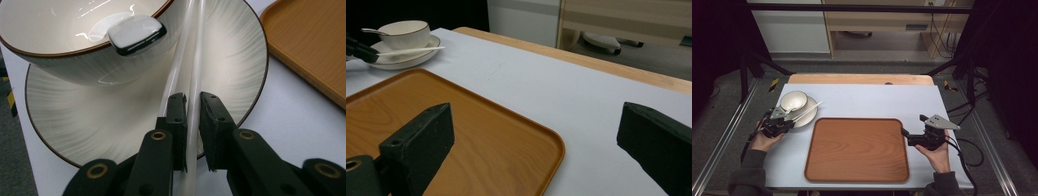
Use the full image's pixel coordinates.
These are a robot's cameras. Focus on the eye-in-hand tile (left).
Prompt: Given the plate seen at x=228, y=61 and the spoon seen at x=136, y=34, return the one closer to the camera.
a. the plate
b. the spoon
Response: b. the spoon

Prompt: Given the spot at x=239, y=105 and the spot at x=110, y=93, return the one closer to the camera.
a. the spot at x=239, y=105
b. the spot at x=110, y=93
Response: a. the spot at x=239, y=105

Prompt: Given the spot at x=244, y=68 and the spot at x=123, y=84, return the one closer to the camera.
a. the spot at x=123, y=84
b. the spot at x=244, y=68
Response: b. the spot at x=244, y=68

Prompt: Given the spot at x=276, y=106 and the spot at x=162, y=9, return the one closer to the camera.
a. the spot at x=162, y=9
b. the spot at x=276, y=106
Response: a. the spot at x=162, y=9

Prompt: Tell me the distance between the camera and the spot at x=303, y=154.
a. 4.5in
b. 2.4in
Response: a. 4.5in

